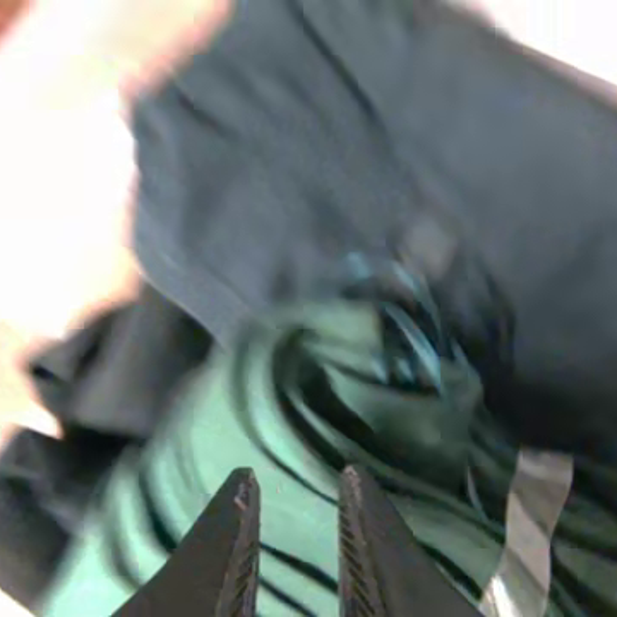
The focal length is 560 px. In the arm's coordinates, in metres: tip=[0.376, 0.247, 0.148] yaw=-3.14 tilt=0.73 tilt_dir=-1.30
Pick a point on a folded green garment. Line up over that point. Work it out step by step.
Folded green garment: pixel (184, 463)
Going straight down, the gripper lands at: (381, 481)
Offset right in the image ≈ -0.035 m
Offset up in the image ≈ 0.007 m
Image right, in the arm's axes = (cos(yaw), sin(yaw)) = (cos(-3.14), sin(-3.14)) = (-1.000, -0.002)
Image up, in the arm's axes = (-sin(yaw), cos(yaw)) = (0.002, -1.000)
Move = offset right × image right + offset up × image up = -0.035 × (-1.000, -0.002) + 0.007 × (0.002, -1.000) = (0.035, -0.007) m
Goal = tip + move = (0.376, 0.247) + (0.035, -0.007) = (0.411, 0.240) m
Length of the move = √(0.035² + (-0.007)²) = 0.036 m
Lined up before the move (within 0.02 m)? 0.036 ≥ 0.02, so no
